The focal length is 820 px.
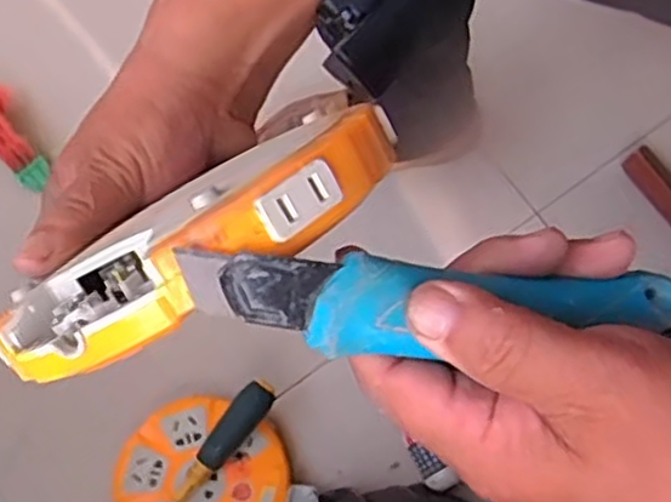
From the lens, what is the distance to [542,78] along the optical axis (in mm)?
869

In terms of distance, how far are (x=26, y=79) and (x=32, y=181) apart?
0.376 feet

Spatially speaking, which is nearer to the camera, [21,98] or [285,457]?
[285,457]

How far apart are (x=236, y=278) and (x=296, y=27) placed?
6.80 inches

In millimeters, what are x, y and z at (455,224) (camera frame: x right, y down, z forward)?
(126, -27, 853)

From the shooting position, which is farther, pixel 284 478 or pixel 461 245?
pixel 461 245

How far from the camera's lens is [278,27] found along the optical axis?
1.197ft

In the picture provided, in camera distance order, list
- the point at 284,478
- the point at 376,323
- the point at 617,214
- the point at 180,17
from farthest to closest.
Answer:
the point at 617,214, the point at 284,478, the point at 180,17, the point at 376,323

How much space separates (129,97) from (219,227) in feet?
0.416

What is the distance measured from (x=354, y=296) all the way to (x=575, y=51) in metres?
0.711

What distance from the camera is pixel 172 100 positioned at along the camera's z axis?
0.341m

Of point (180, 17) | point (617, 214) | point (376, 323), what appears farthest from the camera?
point (617, 214)

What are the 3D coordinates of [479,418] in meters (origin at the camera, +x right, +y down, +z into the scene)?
(0.043, 0.050, 0.240)

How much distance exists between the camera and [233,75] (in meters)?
0.360

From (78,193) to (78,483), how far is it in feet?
1.763

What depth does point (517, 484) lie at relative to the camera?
9.20 inches

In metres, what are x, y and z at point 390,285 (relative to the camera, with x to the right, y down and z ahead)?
(0.016, 0.010, 0.242)

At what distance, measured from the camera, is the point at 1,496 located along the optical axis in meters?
0.781

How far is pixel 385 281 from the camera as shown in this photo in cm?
24.2

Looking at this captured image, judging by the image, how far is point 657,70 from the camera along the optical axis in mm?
857

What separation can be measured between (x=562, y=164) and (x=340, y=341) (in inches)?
26.45

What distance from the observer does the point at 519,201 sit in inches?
33.61

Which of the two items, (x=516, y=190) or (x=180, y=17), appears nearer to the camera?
(x=180, y=17)
